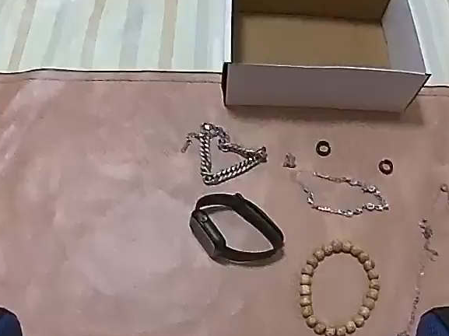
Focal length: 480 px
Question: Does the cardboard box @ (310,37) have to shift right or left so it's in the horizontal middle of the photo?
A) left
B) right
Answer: A)

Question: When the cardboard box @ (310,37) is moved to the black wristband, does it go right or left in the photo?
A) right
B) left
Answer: B)

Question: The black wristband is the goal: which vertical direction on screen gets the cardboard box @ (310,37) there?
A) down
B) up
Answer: A)

